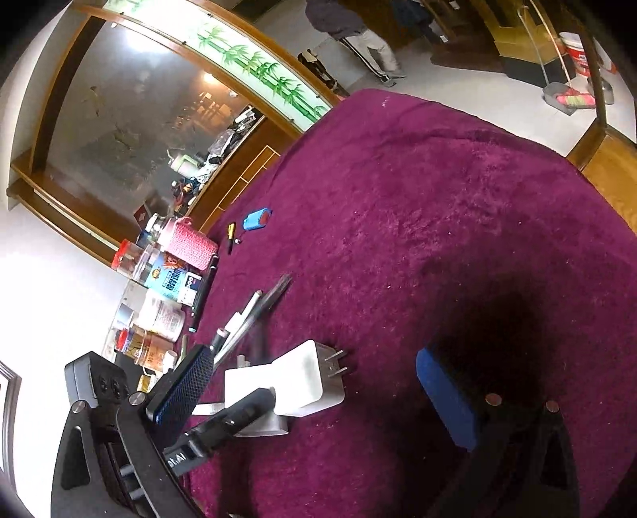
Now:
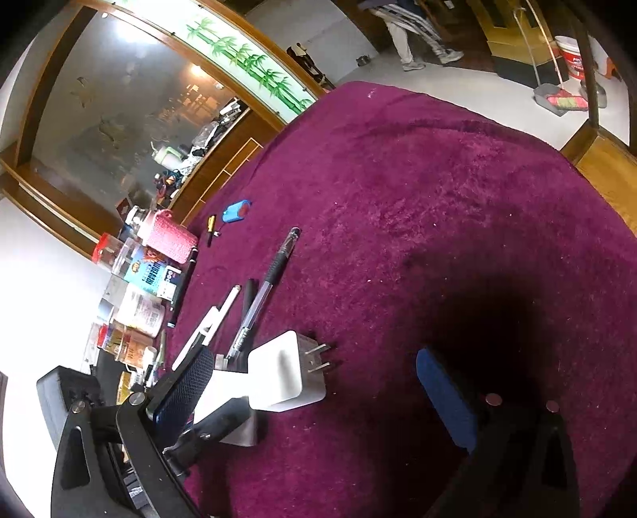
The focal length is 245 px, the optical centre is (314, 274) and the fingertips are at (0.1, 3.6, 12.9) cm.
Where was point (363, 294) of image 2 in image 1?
[383, 299]
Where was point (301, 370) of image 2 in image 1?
[320, 376]
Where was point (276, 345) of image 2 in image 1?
[301, 349]
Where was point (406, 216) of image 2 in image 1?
[423, 225]
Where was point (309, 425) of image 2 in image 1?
[332, 423]
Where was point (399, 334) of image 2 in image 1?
[416, 337]
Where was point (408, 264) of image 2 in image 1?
[424, 271]
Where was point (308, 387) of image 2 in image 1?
[328, 391]
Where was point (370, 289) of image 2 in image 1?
[390, 295]
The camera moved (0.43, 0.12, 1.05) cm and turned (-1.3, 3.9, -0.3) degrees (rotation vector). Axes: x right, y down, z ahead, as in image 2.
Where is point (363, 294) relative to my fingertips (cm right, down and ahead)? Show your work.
Match in image 1: (383, 299)
Lens distortion: small
Corrected for the turn = (383, 299) rotated by (1.3, -3.9, 0.3) degrees = (365, 293)
Parallax in x = 365 − 363 = 2 px, too small to triangulate
Estimated depth ≈ 15.8 cm
Right of the camera = (x − centre x) × depth / focal length = (363 − 314) × 15.8 / 245 = 3.2 cm
Down from the camera = (y − centre y) × depth / focal length = (294 − 274) × 15.8 / 245 = 1.3 cm
From the fingertips = (right, down, depth) − fingertips = (3.2, 1.3, 15.8) − (0.1, 3.6, 12.9) = (3.1, -2.3, 2.9) cm
Between the fingers? no
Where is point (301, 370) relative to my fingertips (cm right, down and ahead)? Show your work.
Match in image 1: (320, 376)
Lens distortion: small
Corrected for the turn = (320, 376) rotated by (1.3, -3.9, 0.3) degrees = (303, 370)
Parallax in x = 303 − 301 = 2 px, too small to triangulate
Estimated depth ≈ 13.5 cm
Right of the camera ≈ -0.8 cm
Down from the camera ≈ 5.6 cm
From the fingertips = (right, down, depth) − fingertips = (-0.8, 5.6, 13.5) − (0.1, 3.6, 12.9) = (-0.9, 2.0, 0.6) cm
Between the fingers? no
